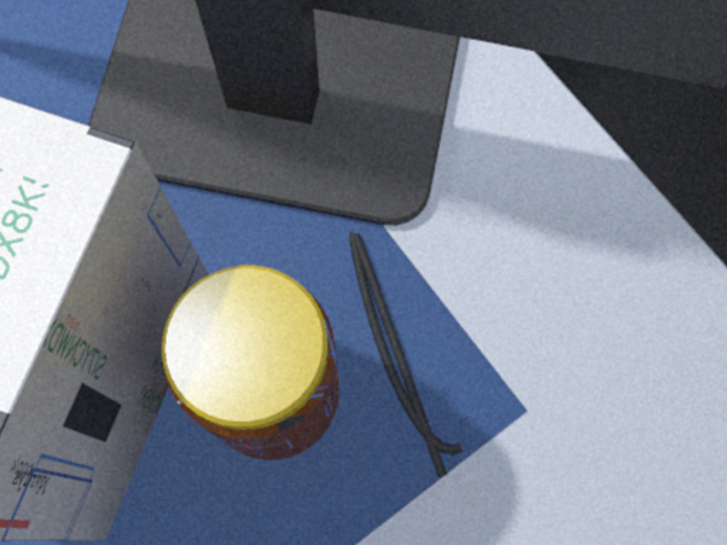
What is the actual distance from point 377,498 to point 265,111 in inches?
9.72

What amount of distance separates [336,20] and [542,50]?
165mm

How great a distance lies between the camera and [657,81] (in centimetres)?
144.9

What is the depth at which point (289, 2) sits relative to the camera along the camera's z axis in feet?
1.44

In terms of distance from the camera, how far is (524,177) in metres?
0.57

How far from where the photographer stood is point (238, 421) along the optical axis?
381 mm

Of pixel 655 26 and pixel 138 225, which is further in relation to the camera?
pixel 655 26

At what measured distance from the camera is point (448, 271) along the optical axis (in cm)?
55.5

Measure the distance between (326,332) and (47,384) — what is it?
115 mm

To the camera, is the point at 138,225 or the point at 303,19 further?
the point at 303,19

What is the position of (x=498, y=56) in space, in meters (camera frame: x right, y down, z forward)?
(0.091, -0.145, 0.597)

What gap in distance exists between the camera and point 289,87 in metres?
0.53

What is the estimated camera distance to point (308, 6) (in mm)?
467

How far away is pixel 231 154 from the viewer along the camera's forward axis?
0.56 meters

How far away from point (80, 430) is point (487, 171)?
0.981 ft

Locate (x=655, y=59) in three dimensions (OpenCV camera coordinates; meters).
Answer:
(0.155, -0.113, 0.467)
